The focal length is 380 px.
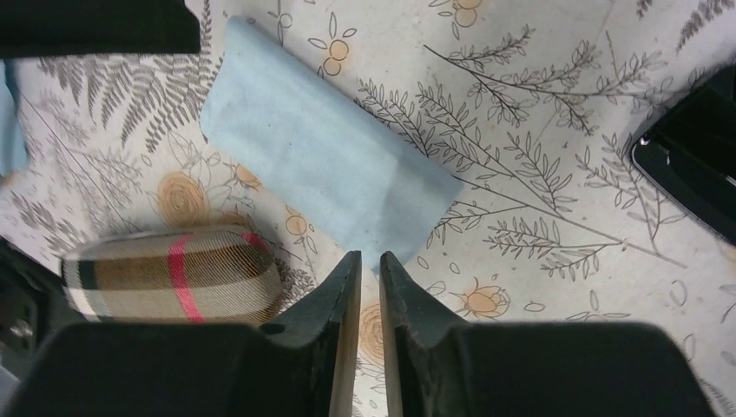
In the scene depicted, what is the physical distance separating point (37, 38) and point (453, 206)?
0.15m

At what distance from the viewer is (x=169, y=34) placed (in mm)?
119

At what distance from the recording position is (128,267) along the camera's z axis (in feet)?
0.66

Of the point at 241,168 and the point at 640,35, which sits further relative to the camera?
the point at 241,168

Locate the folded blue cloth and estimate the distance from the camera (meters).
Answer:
(330, 166), 0.190 meters

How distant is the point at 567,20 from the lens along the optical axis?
0.468 ft

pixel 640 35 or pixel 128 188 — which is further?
pixel 128 188

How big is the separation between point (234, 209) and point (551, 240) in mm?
167

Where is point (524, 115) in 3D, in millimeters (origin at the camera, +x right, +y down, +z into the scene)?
(64, -41, 155)

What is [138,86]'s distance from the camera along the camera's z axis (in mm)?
220

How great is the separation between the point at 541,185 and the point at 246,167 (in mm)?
149

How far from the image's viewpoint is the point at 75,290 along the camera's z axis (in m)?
0.22

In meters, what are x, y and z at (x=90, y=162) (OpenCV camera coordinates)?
(-0.188, -0.034, 0.249)

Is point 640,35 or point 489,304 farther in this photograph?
point 489,304

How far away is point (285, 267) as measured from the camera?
0.702 ft

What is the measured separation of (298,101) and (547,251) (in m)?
0.14

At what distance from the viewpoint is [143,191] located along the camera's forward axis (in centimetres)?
23.8

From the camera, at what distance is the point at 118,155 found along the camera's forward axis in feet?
0.78
